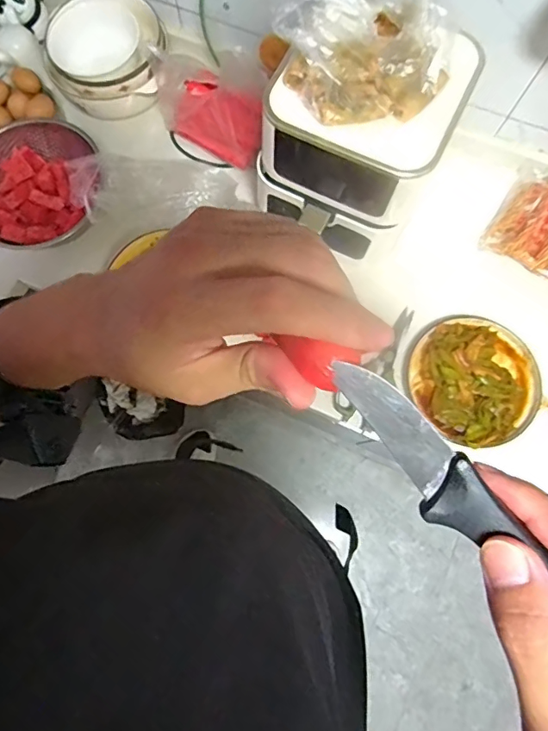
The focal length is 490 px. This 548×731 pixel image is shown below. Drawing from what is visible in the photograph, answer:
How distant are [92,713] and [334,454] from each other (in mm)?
1208

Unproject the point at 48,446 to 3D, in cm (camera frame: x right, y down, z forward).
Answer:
(-13.4, 4.8, 28.8)

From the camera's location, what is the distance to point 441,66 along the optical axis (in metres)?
0.562

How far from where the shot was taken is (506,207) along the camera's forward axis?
85.2 centimetres

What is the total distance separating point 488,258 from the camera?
0.831 m

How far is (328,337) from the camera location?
0.177 metres

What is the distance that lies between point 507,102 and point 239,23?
0.457 m

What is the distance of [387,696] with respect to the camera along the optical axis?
140.6 centimetres

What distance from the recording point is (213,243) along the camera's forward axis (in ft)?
0.651

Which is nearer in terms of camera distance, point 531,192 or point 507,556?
point 507,556

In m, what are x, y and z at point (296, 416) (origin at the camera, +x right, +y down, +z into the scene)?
(0.070, 0.158, 1.531)

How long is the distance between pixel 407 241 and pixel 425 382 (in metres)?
0.232

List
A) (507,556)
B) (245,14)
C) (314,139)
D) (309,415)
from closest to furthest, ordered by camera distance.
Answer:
(507,556), (314,139), (245,14), (309,415)

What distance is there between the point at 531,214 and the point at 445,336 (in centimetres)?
27.2

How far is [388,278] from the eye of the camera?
80.4 centimetres

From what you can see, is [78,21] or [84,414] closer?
[78,21]

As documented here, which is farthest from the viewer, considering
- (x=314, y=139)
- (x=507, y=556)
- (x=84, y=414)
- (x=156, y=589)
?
(x=84, y=414)

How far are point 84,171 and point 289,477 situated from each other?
108.1 centimetres

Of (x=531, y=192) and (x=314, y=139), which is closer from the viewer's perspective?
(x=314, y=139)

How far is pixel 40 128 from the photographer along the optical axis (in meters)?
0.826

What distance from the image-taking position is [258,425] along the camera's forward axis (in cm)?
154.9

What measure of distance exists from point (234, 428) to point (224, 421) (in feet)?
0.134

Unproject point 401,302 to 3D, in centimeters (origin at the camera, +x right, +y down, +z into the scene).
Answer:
(21.1, -10.5, 81.0)
